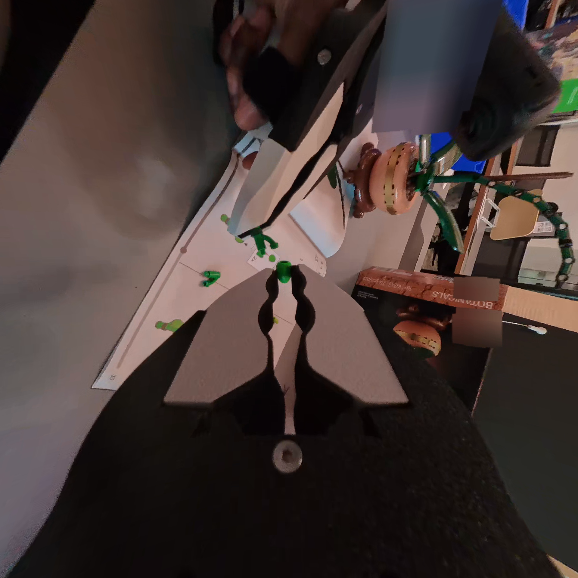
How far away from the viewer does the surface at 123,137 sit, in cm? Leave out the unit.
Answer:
13.9
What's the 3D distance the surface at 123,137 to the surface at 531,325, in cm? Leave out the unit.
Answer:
52.0
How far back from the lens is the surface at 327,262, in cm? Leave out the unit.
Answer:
33.0
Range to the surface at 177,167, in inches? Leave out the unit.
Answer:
6.4
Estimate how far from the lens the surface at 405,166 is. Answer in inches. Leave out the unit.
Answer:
10.6
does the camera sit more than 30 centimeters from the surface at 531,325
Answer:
yes
